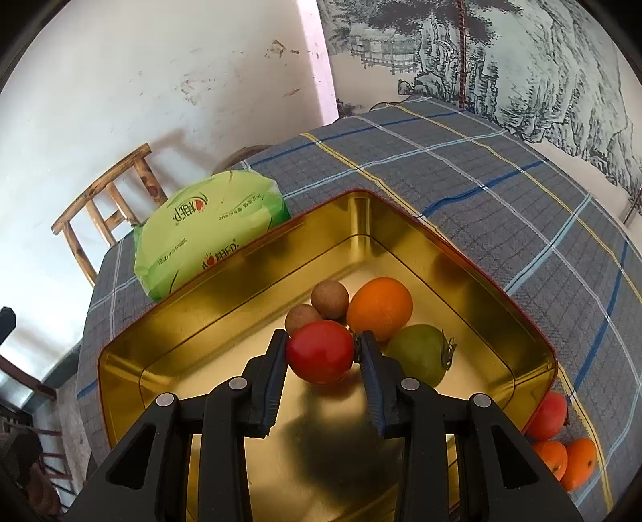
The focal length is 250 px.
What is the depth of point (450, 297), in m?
0.15
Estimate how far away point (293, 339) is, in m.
0.11
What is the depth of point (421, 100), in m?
0.43
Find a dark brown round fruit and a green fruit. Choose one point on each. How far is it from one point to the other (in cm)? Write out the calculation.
Dark brown round fruit: pixel (331, 298), depth ≈ 15.2 cm
Green fruit: pixel (422, 348), depth ≈ 11.3 cm
Gap across the image ≈ 5.0 cm
Depth gap = 15.2 − 11.3 = 3.9 cm
Total distance = √(gap across the image² + depth gap²) = √(5.0² + 3.9²) = 6.3 cm
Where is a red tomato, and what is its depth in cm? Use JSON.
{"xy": [319, 352], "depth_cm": 10.6}
